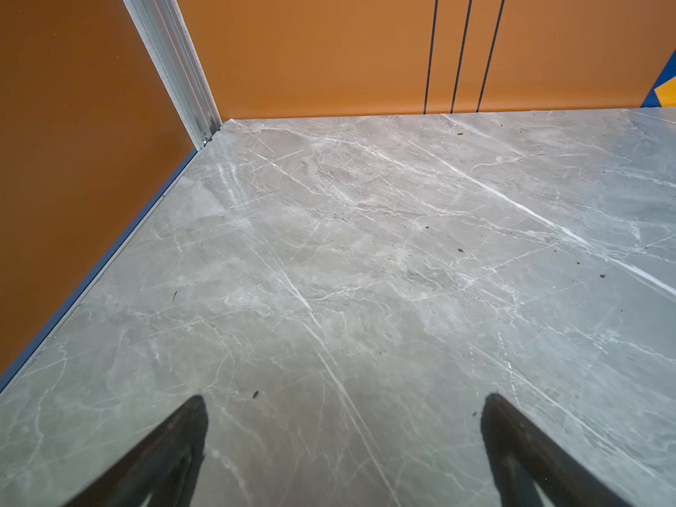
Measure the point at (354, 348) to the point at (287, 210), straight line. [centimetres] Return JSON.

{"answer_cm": 14.8}

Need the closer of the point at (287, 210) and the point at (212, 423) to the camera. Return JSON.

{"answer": "point at (212, 423)"}

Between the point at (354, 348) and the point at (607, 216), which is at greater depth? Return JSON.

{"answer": "point at (607, 216)"}

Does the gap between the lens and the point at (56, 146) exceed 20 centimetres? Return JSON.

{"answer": true}

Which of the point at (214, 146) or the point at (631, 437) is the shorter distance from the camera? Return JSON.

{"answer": "point at (631, 437)"}

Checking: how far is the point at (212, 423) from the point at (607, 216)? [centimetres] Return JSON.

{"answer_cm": 32.6}

